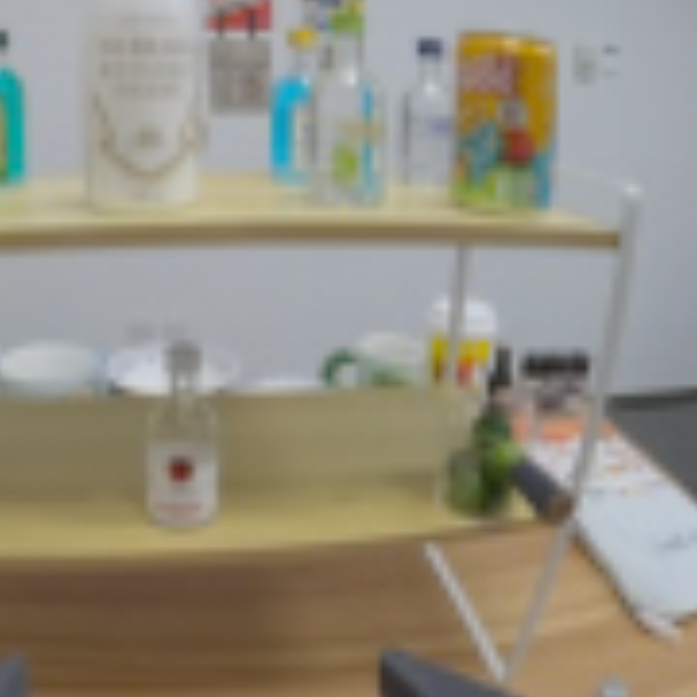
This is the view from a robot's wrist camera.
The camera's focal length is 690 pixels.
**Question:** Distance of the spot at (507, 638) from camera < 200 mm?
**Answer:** no

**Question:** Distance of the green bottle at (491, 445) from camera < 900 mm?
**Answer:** yes

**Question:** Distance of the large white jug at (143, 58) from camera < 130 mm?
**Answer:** no

